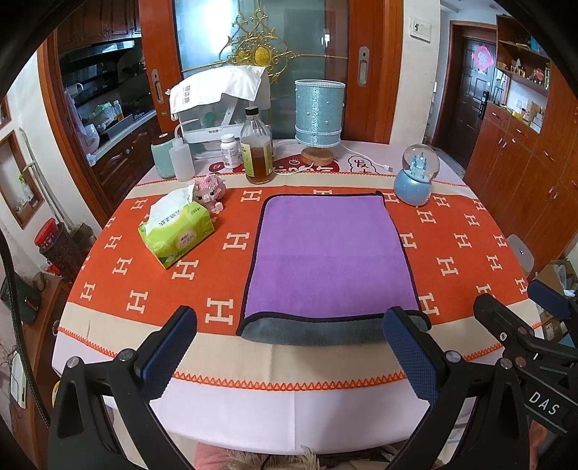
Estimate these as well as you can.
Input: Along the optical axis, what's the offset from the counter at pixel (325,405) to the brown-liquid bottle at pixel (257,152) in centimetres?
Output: Around 25.3 centimeters.
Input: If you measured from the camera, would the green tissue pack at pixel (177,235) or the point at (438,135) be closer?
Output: The green tissue pack at pixel (177,235).
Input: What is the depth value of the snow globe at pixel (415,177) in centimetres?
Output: Around 45.1 centimeters.
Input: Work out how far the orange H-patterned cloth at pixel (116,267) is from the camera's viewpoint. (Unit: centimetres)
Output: Around 38.9 centimeters.
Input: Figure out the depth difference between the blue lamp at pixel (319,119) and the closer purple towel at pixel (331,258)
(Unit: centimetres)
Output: Around 11.9 centimeters.
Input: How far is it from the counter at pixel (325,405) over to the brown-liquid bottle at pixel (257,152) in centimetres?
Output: Around 51.3 centimeters.
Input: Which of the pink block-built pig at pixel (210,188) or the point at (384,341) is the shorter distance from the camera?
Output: The point at (384,341).
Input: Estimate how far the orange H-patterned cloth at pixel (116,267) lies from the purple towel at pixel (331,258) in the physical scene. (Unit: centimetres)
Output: Around 46.3 centimeters.
